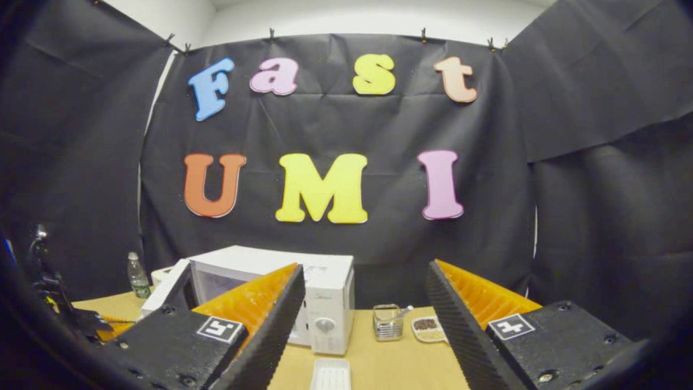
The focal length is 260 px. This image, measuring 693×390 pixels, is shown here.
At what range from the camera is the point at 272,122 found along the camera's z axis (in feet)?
3.202

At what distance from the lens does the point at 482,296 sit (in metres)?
0.102

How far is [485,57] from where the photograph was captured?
0.950 metres

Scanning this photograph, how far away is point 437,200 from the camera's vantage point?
0.910 metres

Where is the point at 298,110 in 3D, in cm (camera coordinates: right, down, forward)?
(-20.4, -39.5, 97.6)

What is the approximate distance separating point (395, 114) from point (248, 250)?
81.6 centimetres

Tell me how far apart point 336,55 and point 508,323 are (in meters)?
1.226

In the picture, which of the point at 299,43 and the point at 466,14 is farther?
the point at 466,14

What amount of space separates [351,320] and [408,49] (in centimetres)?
129.4

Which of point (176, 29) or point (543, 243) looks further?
point (176, 29)

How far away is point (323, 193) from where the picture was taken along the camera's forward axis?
94.4 cm

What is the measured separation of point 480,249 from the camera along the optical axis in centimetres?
87.7

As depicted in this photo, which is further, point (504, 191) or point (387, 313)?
point (504, 191)

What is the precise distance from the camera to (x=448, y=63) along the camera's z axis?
0.959 meters

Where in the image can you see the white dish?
(331, 379)

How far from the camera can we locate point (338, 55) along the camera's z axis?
3.269 feet

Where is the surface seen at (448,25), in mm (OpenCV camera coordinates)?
(747, -1375, 1292)

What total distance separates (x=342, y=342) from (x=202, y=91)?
1.261m
